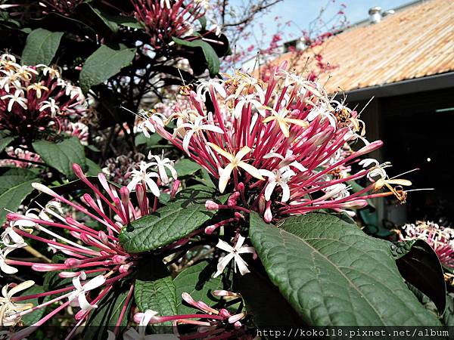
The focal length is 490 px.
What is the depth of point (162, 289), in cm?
31.4
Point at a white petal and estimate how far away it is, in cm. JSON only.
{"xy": [225, 177], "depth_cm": 29.7}
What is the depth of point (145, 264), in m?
0.331
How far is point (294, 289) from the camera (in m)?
0.250
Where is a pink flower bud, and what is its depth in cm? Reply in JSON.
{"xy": [368, 148], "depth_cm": 35.0}
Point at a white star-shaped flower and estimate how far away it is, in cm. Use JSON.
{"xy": [234, 165], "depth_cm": 30.4}
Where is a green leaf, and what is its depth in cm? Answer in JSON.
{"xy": [335, 273], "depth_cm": 26.5}
